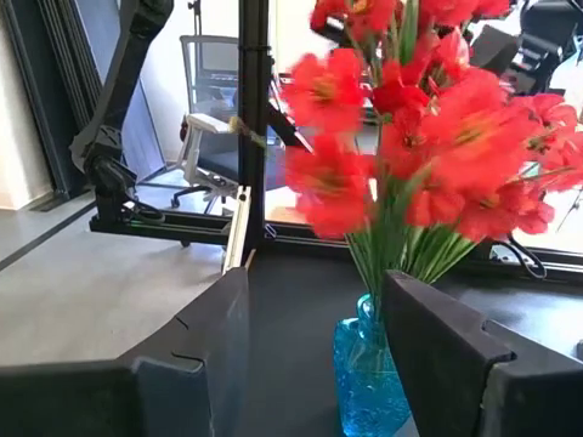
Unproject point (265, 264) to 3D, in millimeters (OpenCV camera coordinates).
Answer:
(-40, 69, 603)

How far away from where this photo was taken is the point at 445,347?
0.073 m

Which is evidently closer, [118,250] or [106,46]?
[118,250]

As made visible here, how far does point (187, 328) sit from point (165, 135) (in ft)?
11.611

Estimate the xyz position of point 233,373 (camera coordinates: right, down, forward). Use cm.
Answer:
(-1.2, 3.1, 7.9)

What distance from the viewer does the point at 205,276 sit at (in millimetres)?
2081

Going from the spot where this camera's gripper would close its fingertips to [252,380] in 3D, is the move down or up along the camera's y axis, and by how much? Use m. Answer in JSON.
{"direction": "down", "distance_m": 0.146}

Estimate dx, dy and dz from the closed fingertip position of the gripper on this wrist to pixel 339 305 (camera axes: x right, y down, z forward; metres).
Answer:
(0.052, 0.095, 0.409)

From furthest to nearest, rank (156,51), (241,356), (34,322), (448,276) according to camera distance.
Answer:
(156,51) → (34,322) → (448,276) → (241,356)

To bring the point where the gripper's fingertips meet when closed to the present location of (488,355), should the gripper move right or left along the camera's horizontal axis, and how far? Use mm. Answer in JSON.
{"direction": "right", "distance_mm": 21}

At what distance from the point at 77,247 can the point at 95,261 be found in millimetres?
248

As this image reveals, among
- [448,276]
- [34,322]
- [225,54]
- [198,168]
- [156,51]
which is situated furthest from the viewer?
[156,51]

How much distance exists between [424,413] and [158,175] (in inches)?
137.31

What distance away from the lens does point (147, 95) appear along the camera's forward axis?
10.575 ft

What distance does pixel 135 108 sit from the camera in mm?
3067

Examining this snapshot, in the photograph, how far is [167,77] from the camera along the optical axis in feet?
10.328

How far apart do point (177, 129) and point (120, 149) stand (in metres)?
2.840

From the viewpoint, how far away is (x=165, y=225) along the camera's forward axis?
685 millimetres

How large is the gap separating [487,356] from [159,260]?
2.289 meters

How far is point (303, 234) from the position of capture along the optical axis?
0.675 meters

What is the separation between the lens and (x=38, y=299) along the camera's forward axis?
1.857 m

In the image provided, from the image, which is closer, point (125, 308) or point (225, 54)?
point (125, 308)

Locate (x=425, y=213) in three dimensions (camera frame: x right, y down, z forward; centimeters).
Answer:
(6.7, -0.3, 19.7)

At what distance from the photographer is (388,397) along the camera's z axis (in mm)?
296

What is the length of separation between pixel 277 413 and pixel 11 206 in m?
3.097

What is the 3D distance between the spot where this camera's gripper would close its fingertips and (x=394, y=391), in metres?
0.226
